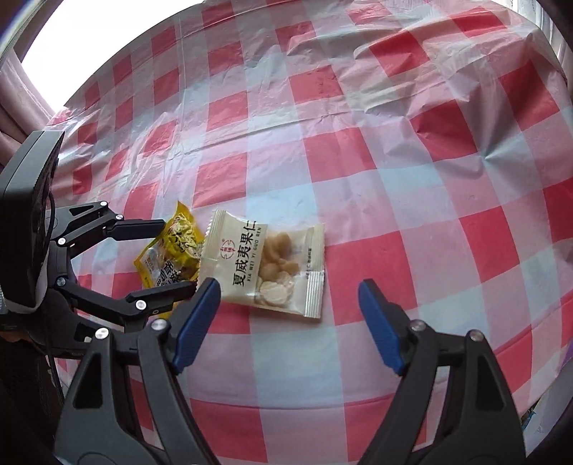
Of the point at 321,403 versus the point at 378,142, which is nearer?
the point at 321,403

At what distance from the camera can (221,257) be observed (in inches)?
5.53

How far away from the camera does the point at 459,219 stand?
13.4cm

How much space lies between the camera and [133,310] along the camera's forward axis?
0.104 meters

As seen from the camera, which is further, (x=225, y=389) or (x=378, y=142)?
(x=378, y=142)

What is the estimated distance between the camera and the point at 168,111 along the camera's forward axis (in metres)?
0.272

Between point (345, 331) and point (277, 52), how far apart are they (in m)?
0.334

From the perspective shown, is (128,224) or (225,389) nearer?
(225,389)

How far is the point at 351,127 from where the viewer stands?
0.193 meters

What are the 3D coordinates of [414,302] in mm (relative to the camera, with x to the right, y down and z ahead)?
(81, 51, 120)

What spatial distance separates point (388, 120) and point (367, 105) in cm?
2.9

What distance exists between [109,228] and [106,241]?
106mm

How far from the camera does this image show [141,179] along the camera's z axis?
23.5 cm

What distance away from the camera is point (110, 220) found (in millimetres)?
142

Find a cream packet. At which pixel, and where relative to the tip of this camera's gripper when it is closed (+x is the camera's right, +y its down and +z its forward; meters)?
(268, 263), offset (-0.015, -0.010, 0.015)

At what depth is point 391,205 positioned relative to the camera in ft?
0.499

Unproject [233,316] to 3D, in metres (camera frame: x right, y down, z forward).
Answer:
(-0.039, 0.066, 0.142)

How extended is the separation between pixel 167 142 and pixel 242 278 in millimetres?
228
